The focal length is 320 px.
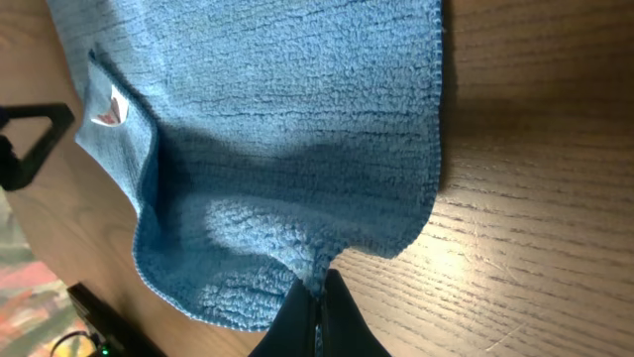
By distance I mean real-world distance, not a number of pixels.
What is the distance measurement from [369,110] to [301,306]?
0.226ft

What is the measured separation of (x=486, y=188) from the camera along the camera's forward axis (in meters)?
0.103

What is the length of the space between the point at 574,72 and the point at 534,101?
1.0 centimetres

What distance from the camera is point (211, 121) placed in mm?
160

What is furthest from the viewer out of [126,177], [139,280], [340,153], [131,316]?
[131,316]

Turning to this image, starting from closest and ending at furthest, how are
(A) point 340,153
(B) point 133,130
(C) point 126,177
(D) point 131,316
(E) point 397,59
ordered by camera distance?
(E) point 397,59
(A) point 340,153
(B) point 133,130
(C) point 126,177
(D) point 131,316

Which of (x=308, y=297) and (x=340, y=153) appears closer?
(x=308, y=297)

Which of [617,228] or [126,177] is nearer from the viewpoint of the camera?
[617,228]

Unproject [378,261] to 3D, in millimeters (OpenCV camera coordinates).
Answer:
(29, 37, 141)

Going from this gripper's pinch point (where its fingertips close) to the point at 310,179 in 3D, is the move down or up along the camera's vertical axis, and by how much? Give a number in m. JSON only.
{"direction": "up", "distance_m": 0.034}

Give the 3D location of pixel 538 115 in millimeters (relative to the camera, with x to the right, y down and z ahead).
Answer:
(63, -17, 89)

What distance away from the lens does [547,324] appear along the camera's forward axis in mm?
107

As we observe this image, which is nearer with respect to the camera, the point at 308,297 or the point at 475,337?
the point at 308,297

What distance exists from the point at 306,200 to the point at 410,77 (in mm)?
64

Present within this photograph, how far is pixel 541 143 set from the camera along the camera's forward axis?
0.091m

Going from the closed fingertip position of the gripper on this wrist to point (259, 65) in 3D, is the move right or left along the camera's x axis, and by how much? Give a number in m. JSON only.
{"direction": "left", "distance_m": 0.022}

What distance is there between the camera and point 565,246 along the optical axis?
0.096 metres

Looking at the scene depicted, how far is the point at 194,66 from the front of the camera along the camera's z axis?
156 mm

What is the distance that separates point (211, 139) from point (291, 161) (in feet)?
0.173

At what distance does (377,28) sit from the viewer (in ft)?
0.331

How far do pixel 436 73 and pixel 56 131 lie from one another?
26.9cm

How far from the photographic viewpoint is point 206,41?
146mm

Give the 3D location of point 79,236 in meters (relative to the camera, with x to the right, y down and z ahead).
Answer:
(-0.331, 0.084, 0.450)

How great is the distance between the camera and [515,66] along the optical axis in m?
0.088

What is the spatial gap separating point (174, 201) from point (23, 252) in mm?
1206

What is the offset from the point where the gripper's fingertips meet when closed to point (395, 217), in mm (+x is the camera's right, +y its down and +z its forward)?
(30, -20, 23)

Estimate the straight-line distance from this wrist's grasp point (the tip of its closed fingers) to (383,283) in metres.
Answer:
0.060
